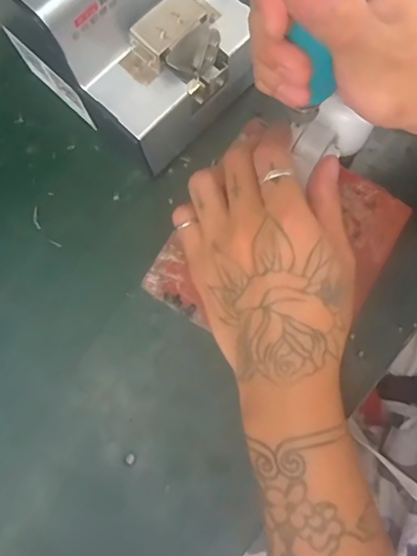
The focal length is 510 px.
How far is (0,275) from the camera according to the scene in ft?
1.26

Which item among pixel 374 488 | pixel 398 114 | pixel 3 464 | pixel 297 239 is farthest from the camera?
pixel 374 488

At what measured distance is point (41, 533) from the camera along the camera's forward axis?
1.170 feet

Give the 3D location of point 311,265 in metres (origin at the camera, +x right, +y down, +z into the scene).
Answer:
(0.055, -0.007, 0.272)

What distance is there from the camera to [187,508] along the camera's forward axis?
1.194ft

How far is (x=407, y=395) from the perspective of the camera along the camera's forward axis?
1.752 feet

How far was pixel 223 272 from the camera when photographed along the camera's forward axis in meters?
0.29

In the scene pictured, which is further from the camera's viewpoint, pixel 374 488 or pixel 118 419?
pixel 374 488

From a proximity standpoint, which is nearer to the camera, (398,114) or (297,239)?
(398,114)

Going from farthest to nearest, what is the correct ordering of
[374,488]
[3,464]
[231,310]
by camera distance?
[374,488] → [3,464] → [231,310]

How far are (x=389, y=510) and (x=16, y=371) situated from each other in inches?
13.94

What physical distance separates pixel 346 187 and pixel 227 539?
0.25 meters

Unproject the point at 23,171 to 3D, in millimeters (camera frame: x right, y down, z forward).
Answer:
(-144, -84, 394)

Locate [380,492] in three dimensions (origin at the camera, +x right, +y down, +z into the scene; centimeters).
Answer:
(16.2, 19.7, 50.2)

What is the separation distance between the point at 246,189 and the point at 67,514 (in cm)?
24.2

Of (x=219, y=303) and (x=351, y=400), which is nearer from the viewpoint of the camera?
(x=219, y=303)

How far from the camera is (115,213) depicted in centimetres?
38.7

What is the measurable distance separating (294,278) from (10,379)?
0.698ft

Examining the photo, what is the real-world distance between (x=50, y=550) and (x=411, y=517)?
0.964 feet

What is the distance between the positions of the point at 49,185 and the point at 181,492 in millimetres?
239

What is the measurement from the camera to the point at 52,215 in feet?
1.27

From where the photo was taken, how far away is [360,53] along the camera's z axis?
200 millimetres

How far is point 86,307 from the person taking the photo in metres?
0.37
